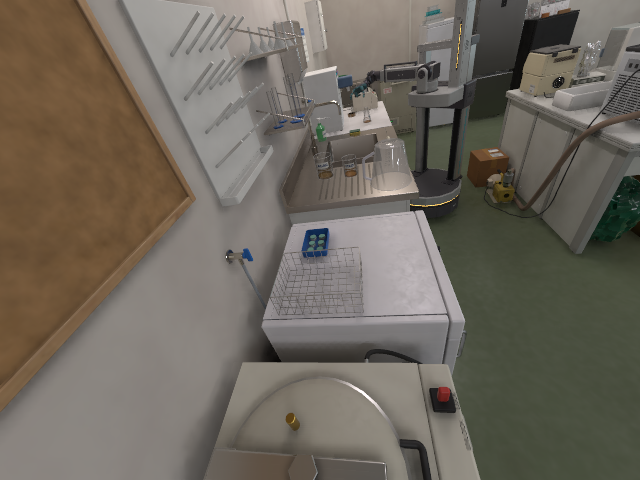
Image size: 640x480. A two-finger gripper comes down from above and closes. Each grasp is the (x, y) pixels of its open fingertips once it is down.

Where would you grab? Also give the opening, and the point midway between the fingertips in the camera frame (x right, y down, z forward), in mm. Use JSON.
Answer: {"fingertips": [[428, 387], [459, 403]], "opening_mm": 68, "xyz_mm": [286, 361, 606]}

